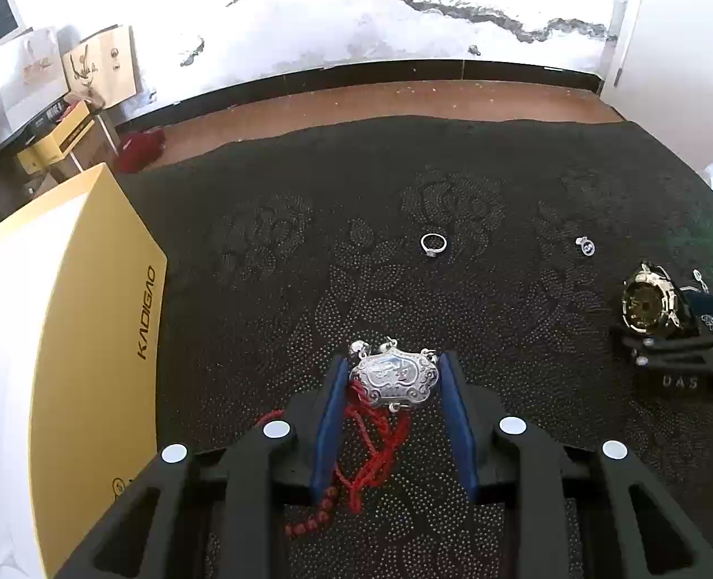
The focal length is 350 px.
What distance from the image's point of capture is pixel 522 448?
0.069m

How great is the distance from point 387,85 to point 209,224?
1.324 meters

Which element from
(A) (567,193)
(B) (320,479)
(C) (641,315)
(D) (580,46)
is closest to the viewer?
(B) (320,479)

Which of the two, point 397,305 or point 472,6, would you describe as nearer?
point 397,305

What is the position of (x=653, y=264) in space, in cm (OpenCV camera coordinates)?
(26.2, -2.0, 21.9)

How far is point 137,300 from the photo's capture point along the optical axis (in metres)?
0.200

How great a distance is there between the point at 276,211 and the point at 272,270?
0.061 metres

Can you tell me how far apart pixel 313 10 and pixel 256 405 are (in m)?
1.408

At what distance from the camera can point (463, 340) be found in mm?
206

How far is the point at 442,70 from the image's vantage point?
4.126 ft

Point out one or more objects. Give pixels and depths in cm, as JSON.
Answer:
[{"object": "black patterned cloth", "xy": [288, 273], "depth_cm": 24.5}, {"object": "wooden floor", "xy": [388, 94], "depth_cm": 124.4}, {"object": "silver lock pendant", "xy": [394, 377], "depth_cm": 12.0}]

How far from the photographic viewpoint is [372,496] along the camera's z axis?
16.2 cm

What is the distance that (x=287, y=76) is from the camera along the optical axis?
1229mm

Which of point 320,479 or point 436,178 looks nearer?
point 320,479

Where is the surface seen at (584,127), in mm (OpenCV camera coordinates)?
(292, -211, 336)

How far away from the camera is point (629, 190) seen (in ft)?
0.886

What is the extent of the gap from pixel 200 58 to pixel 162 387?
4.762 feet

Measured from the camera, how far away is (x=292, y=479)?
71mm
